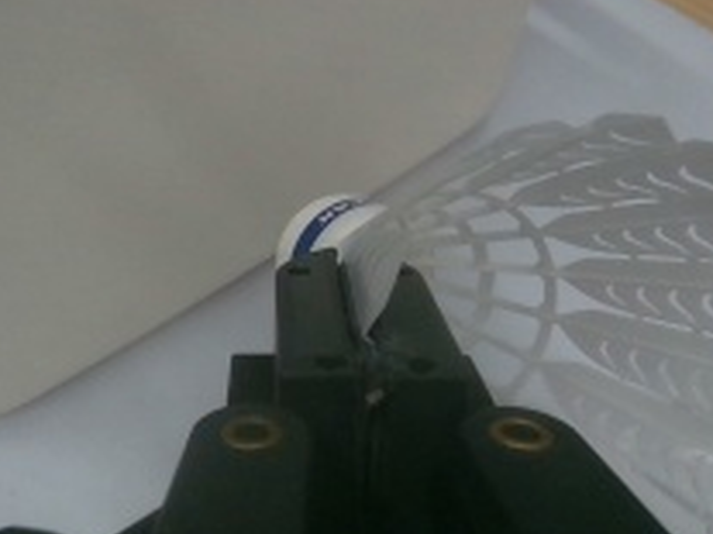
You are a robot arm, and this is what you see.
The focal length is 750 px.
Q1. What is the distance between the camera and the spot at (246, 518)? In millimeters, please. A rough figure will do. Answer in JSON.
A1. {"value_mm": 61}

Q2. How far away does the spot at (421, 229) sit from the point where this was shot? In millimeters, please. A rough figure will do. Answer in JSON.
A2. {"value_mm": 158}

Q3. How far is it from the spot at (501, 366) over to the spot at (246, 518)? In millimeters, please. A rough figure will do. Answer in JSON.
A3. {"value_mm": 117}

